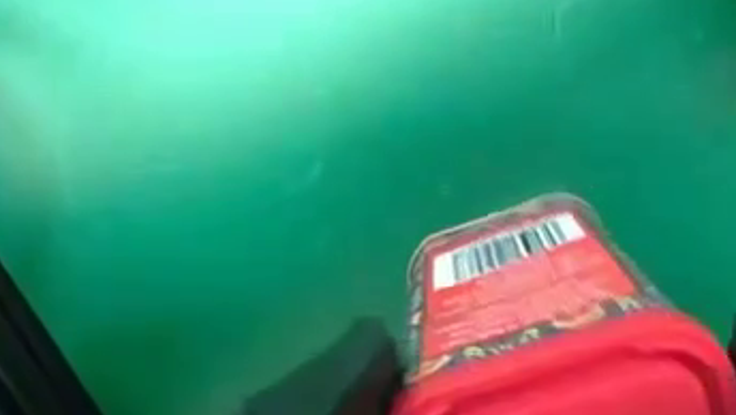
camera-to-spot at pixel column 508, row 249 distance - 131 millimetres
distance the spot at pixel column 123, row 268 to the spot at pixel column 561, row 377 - 134 millimetres
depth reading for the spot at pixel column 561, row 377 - 83 millimetres
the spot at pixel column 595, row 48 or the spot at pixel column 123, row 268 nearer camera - the spot at pixel column 595, row 48
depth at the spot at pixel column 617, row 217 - 166 millimetres
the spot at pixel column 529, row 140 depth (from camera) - 165 millimetres
